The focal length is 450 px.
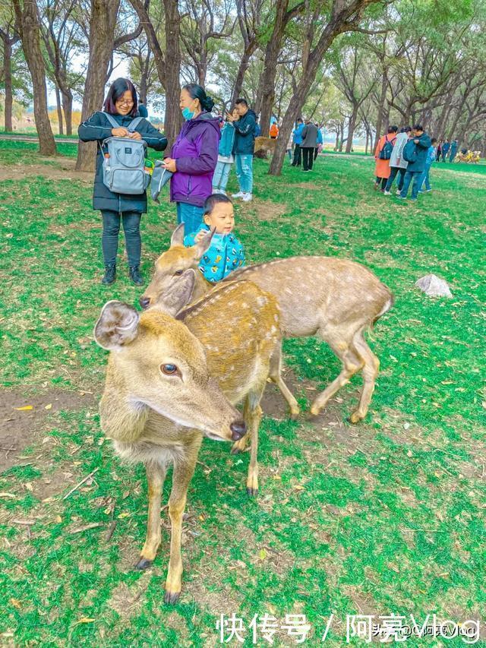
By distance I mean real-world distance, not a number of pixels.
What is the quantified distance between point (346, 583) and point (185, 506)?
1124 millimetres

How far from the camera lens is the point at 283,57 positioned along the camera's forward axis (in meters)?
31.2

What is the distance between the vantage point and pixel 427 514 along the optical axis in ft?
10.6

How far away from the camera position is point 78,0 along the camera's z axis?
24.5 meters

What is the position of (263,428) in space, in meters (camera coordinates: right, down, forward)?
(0.18, 0.90, 3.95)

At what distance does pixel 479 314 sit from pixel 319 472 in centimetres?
431

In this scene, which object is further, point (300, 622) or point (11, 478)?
point (11, 478)

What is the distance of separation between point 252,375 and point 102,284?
3529 millimetres

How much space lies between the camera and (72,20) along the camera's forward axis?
3003cm

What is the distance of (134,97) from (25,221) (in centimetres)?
361

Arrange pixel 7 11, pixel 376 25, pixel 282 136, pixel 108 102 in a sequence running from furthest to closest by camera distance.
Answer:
1. pixel 376 25
2. pixel 7 11
3. pixel 282 136
4. pixel 108 102

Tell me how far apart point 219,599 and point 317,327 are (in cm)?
230

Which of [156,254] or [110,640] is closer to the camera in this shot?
[110,640]

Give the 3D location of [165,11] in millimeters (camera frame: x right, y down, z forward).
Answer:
(-2432, -9847, 14352)

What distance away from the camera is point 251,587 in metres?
2.62

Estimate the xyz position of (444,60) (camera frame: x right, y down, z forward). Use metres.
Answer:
(13.52, -17.68, 30.52)

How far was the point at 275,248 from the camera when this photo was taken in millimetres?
8117

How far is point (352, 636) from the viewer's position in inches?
96.3

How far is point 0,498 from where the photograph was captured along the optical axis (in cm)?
296

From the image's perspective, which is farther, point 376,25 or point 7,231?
point 376,25

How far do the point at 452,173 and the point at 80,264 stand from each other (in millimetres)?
23982

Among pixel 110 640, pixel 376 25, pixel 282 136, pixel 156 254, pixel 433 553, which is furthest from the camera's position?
pixel 376 25

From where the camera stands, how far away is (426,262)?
8516mm
